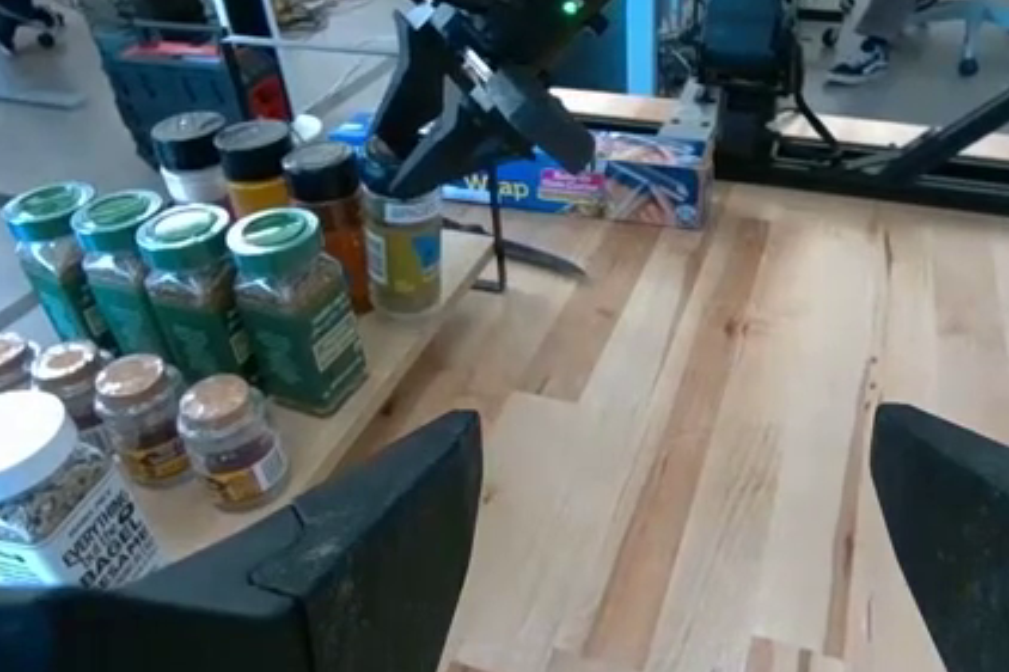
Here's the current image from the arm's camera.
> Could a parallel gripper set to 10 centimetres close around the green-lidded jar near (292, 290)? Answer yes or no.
Yes
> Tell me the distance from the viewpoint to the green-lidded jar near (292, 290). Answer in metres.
The green-lidded jar near (292, 290) has a depth from the camera of 0.382 metres.
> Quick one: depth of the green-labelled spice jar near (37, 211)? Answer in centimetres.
The green-labelled spice jar near (37, 211) is at a depth of 40.4 centimetres.
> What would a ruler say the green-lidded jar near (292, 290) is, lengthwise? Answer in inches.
The estimated length of the green-lidded jar near (292, 290) is 4.5 inches.
